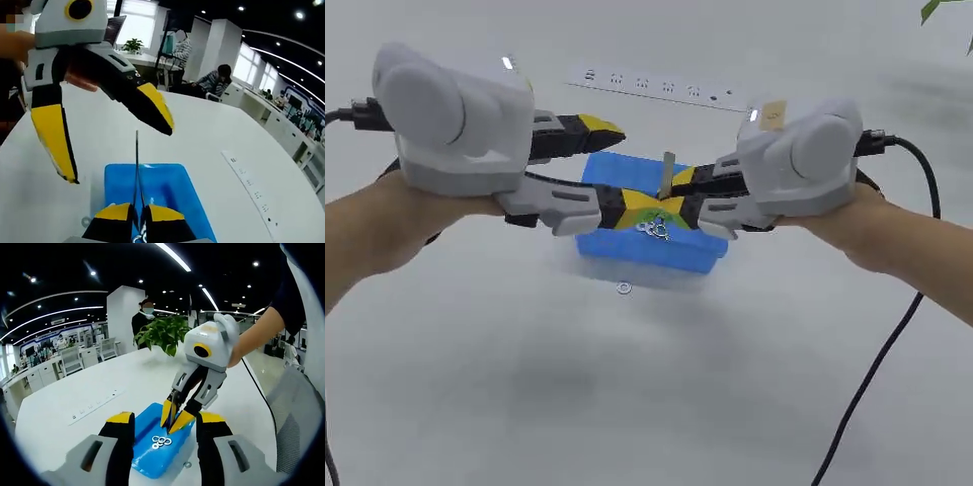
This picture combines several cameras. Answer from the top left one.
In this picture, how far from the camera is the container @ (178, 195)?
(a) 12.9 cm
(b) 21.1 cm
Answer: b
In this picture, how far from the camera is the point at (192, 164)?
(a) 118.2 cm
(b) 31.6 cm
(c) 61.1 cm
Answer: b
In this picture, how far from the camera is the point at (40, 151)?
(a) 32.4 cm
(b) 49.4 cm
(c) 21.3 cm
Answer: c
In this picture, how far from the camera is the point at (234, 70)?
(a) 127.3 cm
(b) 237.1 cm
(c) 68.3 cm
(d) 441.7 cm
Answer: d
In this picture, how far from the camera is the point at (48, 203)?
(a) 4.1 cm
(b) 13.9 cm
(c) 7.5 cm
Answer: b
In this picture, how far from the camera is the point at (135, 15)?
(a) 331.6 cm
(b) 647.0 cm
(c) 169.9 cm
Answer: a
